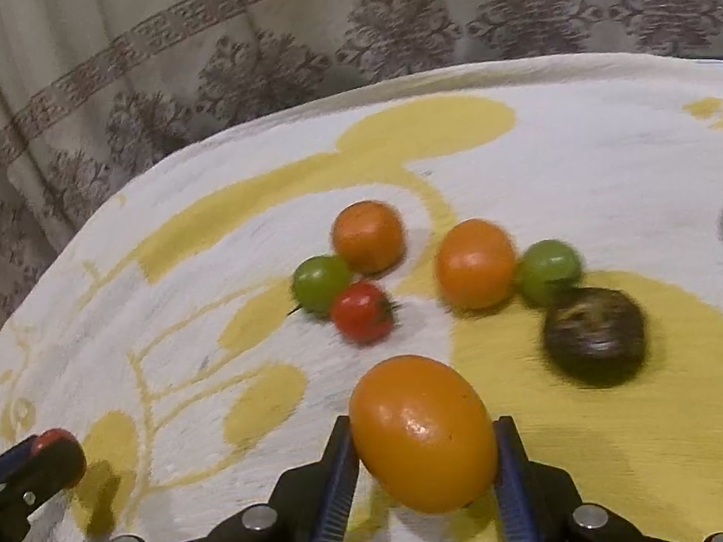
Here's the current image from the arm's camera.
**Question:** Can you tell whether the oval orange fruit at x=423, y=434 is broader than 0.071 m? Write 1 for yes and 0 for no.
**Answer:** 0

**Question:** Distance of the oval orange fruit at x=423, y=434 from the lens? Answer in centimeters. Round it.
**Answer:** 10 cm.

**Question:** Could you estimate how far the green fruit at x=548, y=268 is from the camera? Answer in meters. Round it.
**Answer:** 0.18 m.

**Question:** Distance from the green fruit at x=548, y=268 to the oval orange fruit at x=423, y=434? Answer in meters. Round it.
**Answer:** 0.10 m.

